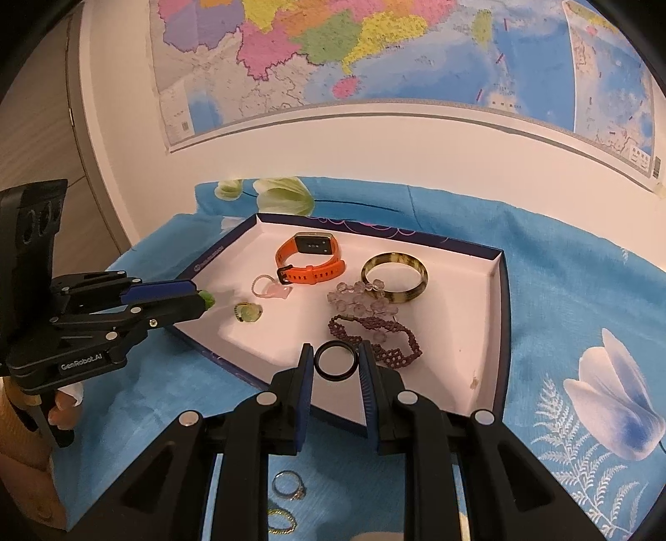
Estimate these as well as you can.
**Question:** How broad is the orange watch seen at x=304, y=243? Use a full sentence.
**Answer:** For the orange watch seen at x=304, y=243, the width is 69 mm.

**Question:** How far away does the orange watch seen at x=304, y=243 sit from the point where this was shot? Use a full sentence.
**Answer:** The orange watch seen at x=304, y=243 is at a depth of 271 mm.

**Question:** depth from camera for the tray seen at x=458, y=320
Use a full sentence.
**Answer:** The scene depth at the tray seen at x=458, y=320 is 189 mm.

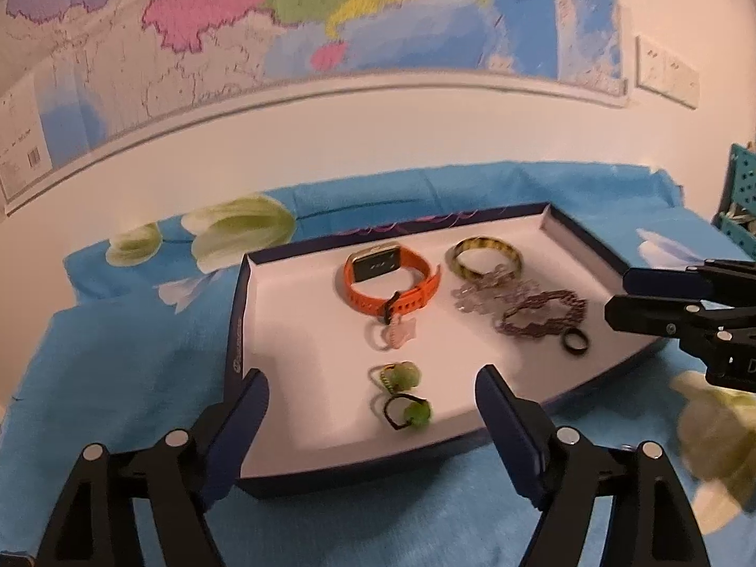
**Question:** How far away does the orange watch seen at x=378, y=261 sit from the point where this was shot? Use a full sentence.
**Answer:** The orange watch seen at x=378, y=261 is at a depth of 251 mm.

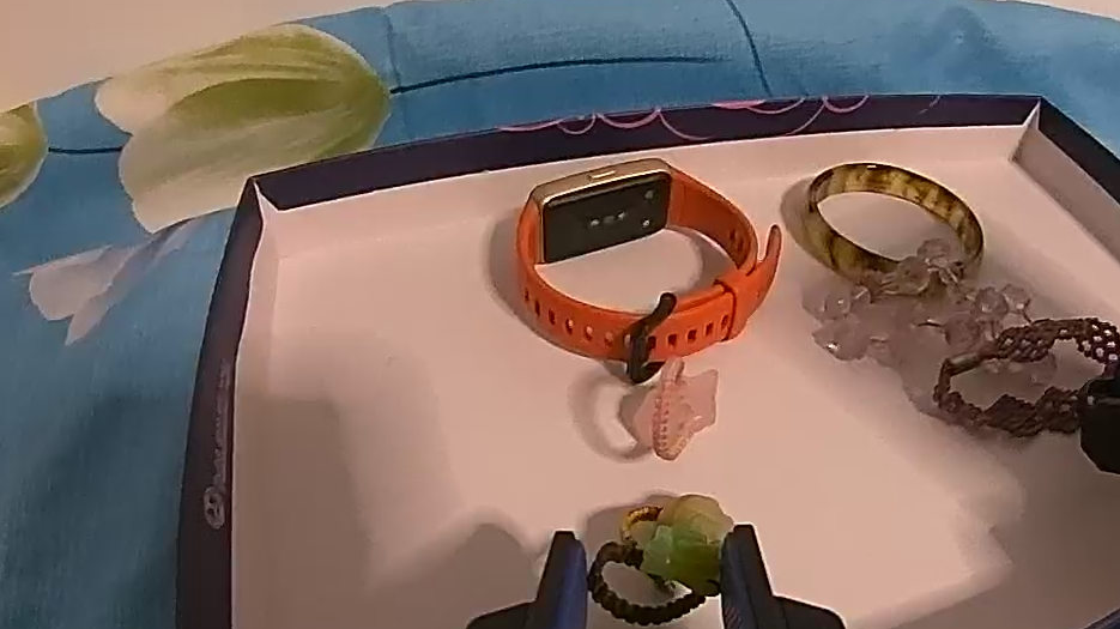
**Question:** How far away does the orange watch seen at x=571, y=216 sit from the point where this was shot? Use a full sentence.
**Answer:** The orange watch seen at x=571, y=216 is at a depth of 203 mm.

